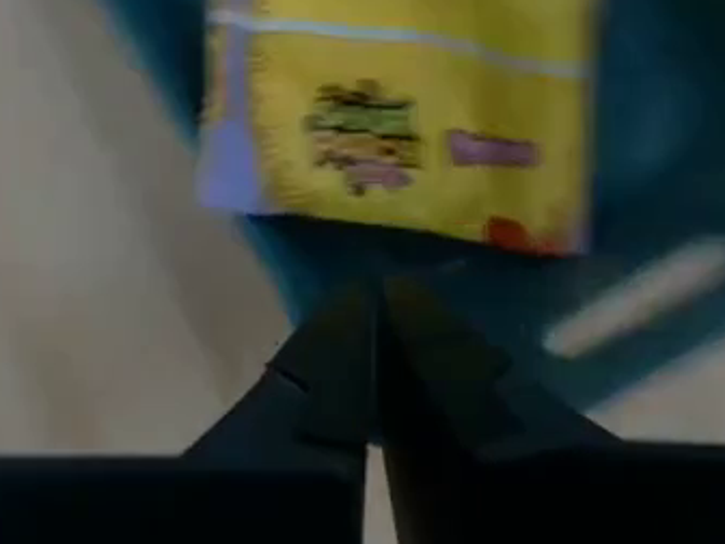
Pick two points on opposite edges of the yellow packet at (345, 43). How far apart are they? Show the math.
True span: about 8.1 cm
Opposite edges: (209, 30), (591, 67)
Span in pixels = sqrt((591 - 209)^2 + (67 - 30)^2) = 384 px
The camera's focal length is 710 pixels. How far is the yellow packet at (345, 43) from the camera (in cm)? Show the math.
Distance = focal length * true span / span in pixels = 710 * 8.1 / 384 = 15.0 cm
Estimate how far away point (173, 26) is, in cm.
15.3
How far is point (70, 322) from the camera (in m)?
0.153
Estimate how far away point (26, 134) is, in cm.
15.5
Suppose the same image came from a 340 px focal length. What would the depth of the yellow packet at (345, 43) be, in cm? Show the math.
Distance = focal length * true span / span in pixels = 340 * 8.1 / 384 = 7.2 cm
